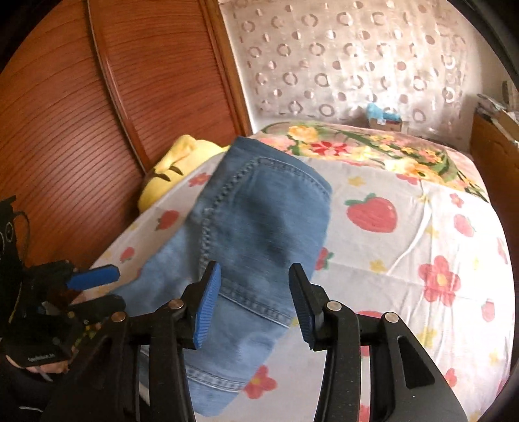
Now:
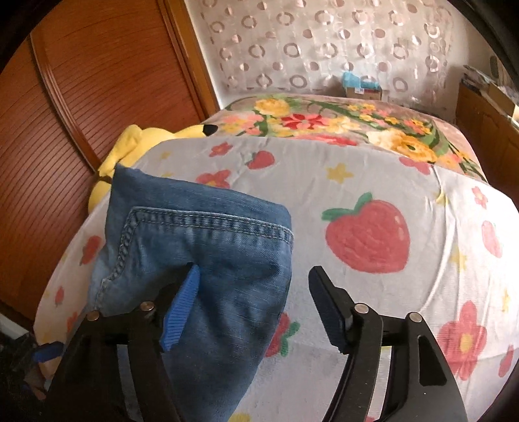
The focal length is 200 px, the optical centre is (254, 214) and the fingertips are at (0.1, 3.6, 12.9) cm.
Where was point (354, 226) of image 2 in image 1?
[363, 209]
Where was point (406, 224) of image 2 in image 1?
[395, 210]
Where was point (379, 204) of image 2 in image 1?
[379, 199]
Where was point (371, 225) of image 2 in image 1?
[373, 209]
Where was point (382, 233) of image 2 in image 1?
[380, 213]
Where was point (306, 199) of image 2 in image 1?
[335, 194]
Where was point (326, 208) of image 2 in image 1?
[347, 199]
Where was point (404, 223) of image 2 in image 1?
[394, 209]
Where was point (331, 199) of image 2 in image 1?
[350, 195]
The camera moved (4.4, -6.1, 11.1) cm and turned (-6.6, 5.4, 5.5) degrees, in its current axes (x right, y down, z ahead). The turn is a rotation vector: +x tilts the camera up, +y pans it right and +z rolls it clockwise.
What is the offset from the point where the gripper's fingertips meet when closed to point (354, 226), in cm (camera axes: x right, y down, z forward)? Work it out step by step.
In image 1: (363, 209)
Lens distortion: too large to triangulate
Depth by eye ≈ 15.1 cm
Right of the camera ≈ 8.3 cm
Down from the camera ≈ 1.0 cm
Offset = (right, down, depth) − fingertips = (8.3, 1.0, 15.1) − (0.1, 3.6, 12.9) = (8.2, -2.6, 2.2) cm
Between the fingers? no
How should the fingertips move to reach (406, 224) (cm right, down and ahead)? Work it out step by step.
In image 1: (395, 210)
Lens distortion: too large to triangulate
Depth by eye ≈ 13.7 cm
Right of the camera ≈ 13.3 cm
Down from the camera ≈ 0.9 cm
Offset = (right, down, depth) − fingertips = (13.3, 0.9, 13.7) − (0.1, 3.6, 12.9) = (13.2, -2.7, 0.8) cm
Between the fingers? no
